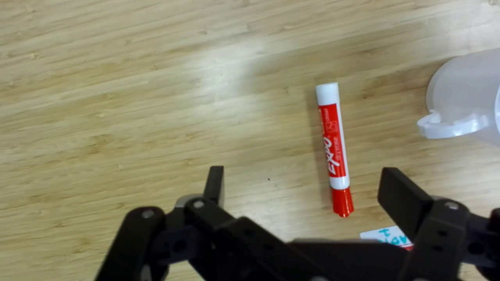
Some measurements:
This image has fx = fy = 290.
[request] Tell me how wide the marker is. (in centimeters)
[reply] 1.6cm
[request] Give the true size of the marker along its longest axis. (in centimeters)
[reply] 11.9cm
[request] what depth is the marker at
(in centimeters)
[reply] 23.0cm
